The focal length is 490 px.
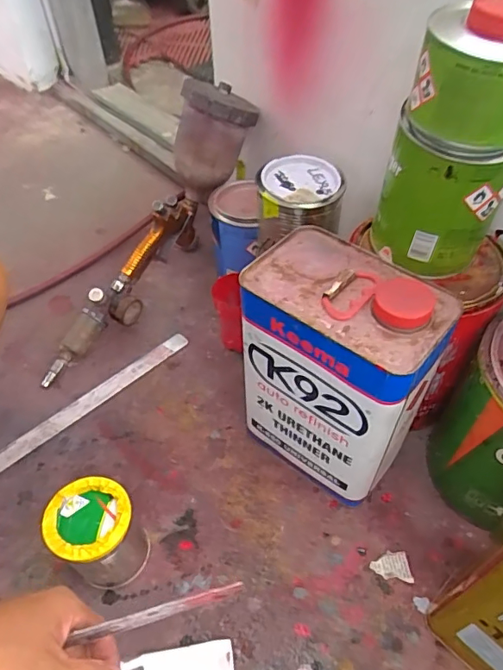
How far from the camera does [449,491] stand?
1.736 ft

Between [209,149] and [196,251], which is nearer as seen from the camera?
[209,149]

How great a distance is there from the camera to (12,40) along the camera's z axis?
1.21 metres

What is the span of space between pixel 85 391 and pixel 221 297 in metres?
0.22

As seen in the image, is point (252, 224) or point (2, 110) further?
point (2, 110)

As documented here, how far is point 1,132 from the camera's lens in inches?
46.32

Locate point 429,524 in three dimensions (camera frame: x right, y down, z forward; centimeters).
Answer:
(19.7, 21.1, 52.7)

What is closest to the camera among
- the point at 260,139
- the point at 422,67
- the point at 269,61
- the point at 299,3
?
the point at 422,67

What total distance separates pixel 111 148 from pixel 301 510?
0.90 meters

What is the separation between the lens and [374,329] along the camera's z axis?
384 mm

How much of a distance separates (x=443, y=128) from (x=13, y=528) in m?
0.57

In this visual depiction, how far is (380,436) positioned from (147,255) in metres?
0.45

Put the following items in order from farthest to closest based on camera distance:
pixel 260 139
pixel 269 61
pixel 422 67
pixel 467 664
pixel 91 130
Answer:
pixel 91 130 > pixel 269 61 > pixel 260 139 > pixel 467 664 > pixel 422 67

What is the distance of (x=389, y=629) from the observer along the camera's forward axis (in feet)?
1.50

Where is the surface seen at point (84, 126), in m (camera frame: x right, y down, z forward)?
(-0.370, -0.462, 1.162)

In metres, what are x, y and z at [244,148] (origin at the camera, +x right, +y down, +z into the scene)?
(-0.010, -0.279, 0.775)

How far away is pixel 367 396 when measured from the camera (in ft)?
1.26

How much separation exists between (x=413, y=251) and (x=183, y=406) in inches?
13.31

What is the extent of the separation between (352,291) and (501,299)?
0.16 meters

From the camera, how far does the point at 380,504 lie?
0.54m

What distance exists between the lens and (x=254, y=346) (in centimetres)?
46.0

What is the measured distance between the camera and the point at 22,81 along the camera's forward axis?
1.27 metres
